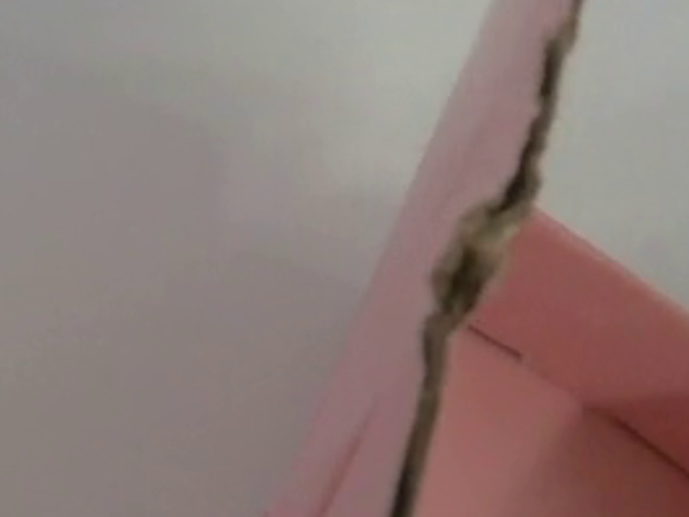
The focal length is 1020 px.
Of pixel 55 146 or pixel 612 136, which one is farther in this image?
pixel 612 136

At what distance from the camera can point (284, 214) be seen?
286mm

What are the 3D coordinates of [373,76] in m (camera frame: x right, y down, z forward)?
(0.008, -0.055, 0.328)

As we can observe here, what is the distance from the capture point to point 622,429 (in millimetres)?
272

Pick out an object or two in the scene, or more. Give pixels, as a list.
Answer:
- thin upright pink panel (458,310)

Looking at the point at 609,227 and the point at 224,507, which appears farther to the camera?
the point at 609,227

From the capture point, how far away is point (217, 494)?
23.2cm

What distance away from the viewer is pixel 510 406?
10.24 inches

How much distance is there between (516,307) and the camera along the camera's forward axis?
25.5cm

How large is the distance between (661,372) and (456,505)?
61 millimetres

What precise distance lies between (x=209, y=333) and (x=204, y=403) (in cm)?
2.0

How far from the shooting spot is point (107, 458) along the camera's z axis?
0.746 ft

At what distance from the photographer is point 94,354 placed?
9.48 inches

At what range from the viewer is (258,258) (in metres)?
0.274

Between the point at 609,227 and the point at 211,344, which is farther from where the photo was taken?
the point at 609,227

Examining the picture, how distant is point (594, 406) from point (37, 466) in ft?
0.469

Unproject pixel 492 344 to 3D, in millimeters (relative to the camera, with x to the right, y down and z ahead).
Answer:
(38, 23, 267)

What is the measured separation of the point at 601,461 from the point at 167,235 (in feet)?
0.415
